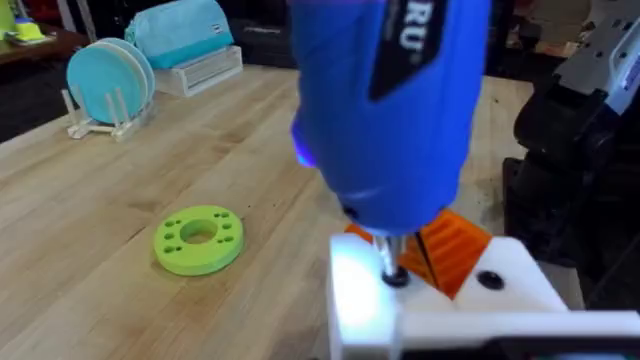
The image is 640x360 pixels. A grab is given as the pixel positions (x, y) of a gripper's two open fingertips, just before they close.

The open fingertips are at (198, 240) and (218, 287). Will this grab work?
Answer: Yes

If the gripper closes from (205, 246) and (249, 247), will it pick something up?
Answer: Yes

